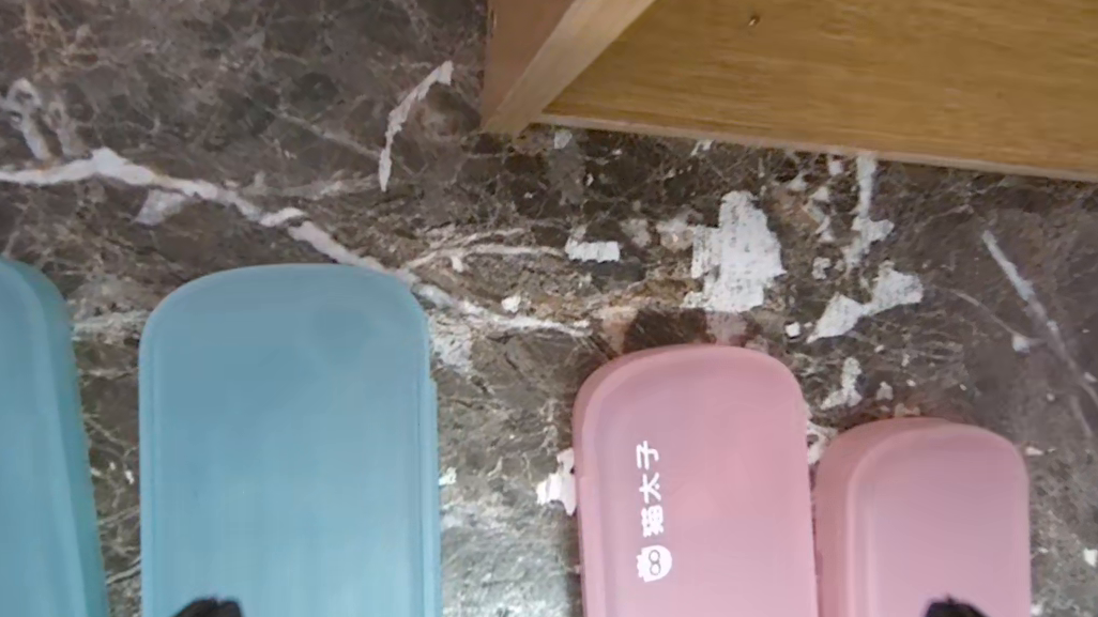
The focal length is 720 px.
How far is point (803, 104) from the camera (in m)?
0.230
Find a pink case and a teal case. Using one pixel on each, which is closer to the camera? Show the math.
Pink case: at (690, 419), depth ≈ 22.0 cm
Teal case: at (284, 357), depth ≈ 19.4 cm
Depths: 19.4 < 22.0
Answer: teal case
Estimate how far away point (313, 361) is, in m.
0.195
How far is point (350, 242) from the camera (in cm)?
21.5
